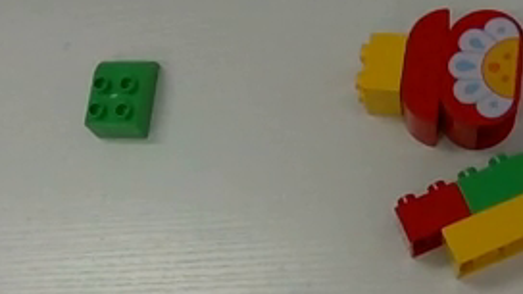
Which side border of the image, left or right, has less space between it and the green brick located at (x=125, y=97)? Answer: Left
Is the green brick located at (x=125, y=97) closer to the image's left edge than to its right edge? Answer: Yes
